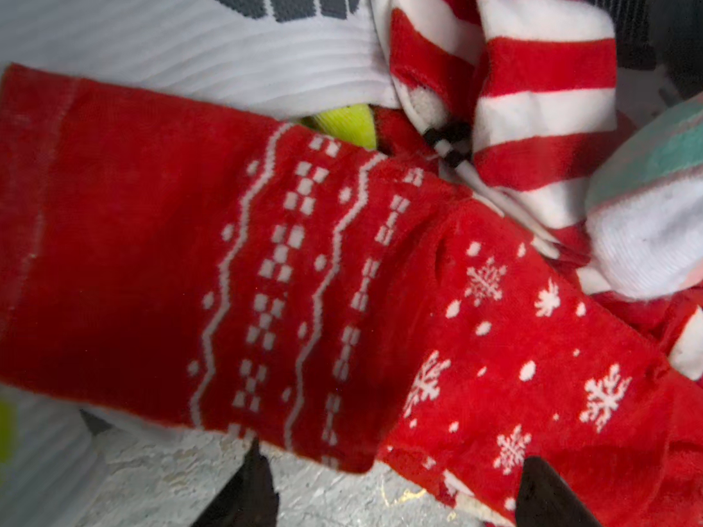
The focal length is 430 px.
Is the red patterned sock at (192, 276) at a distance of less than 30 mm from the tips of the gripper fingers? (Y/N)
N.
